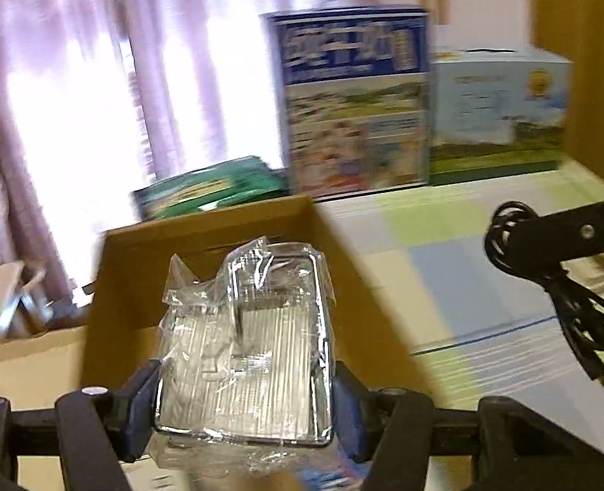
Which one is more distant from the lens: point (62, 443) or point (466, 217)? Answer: Point (466, 217)
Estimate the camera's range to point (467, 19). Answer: Approximately 99.7 cm
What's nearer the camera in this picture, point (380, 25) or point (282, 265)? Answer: Point (282, 265)
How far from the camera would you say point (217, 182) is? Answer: Approximately 68.5 cm
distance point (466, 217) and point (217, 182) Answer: Approximately 36.8 cm
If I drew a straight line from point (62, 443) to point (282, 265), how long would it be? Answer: Approximately 10.1 cm
